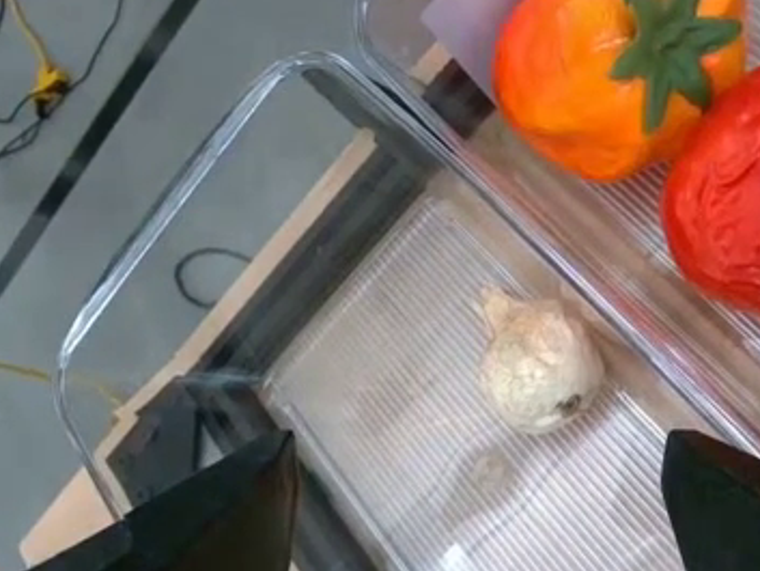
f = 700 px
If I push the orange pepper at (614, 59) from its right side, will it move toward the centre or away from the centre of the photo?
Toward the centre
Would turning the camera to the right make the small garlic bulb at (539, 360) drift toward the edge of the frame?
No
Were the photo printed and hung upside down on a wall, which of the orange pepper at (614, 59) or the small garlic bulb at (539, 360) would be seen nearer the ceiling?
The small garlic bulb
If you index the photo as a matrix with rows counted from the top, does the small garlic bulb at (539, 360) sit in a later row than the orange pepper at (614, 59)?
Yes
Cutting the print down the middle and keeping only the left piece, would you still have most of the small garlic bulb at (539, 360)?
No
